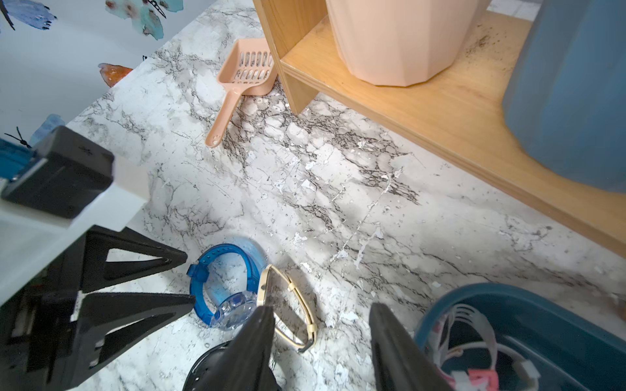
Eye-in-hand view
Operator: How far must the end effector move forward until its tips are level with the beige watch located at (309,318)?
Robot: 61 mm
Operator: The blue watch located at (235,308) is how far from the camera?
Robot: 184 mm
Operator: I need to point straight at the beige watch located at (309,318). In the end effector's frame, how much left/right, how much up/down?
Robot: 5 mm left, then 86 mm down
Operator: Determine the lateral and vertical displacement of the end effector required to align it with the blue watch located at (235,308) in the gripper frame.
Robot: 67 mm left, then 75 mm down
